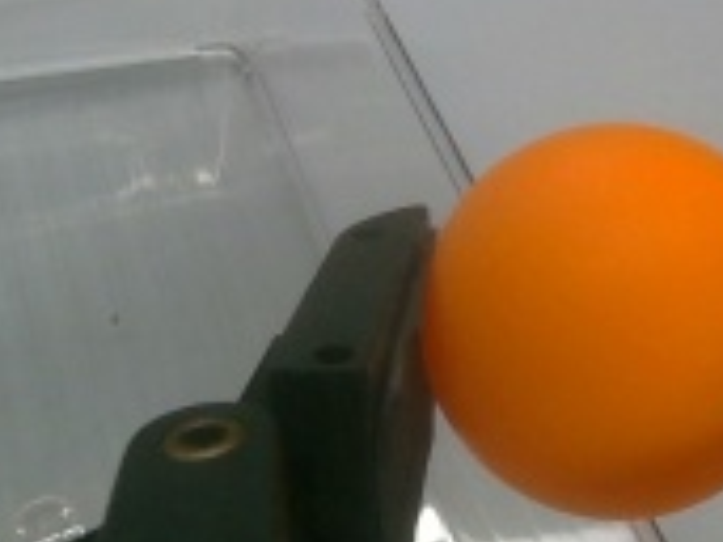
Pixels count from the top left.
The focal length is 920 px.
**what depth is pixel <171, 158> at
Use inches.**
Around 9.8in.

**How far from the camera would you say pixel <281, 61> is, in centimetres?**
Close to 27.5cm.

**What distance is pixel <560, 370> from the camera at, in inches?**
Around 3.1in.

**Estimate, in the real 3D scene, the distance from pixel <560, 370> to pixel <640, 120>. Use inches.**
I'd say 8.9in.

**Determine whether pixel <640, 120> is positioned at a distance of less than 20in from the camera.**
yes

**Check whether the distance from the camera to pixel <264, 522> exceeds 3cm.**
yes

